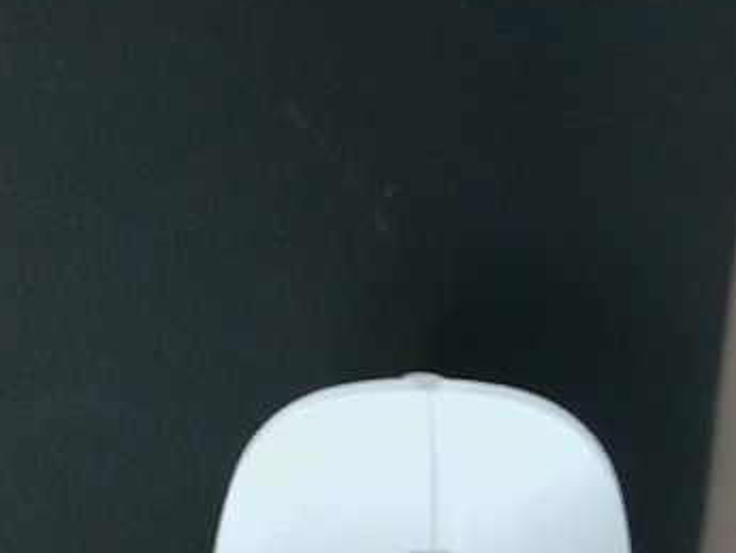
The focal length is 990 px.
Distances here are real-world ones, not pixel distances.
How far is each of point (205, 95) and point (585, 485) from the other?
94 millimetres

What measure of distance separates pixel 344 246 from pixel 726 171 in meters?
0.071

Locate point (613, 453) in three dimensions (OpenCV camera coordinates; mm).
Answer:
(46, 33, 186)

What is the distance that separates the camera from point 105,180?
0.581 feet

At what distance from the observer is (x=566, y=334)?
0.184 m

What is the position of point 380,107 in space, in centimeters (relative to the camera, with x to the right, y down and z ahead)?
(0.2, -3.0, 18.0)

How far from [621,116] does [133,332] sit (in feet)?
0.315

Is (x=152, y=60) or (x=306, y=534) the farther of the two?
(x=152, y=60)

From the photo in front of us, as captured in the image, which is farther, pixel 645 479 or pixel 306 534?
pixel 645 479

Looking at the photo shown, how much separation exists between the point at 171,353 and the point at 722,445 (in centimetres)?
10.4

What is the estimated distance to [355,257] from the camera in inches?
7.08

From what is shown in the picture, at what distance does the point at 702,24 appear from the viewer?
18.3 centimetres

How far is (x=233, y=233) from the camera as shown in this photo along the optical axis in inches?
7.02

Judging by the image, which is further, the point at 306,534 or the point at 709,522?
the point at 709,522

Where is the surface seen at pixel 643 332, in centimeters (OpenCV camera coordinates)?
(5.1, 1.0, 18.5)

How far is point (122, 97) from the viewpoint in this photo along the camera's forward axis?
0.580ft

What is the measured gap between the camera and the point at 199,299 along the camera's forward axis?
0.585 ft

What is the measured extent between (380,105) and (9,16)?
67 mm

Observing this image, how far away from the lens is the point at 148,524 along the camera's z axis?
0.591ft

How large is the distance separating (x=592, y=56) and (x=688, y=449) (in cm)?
7.4

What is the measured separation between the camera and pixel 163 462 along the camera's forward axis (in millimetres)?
179
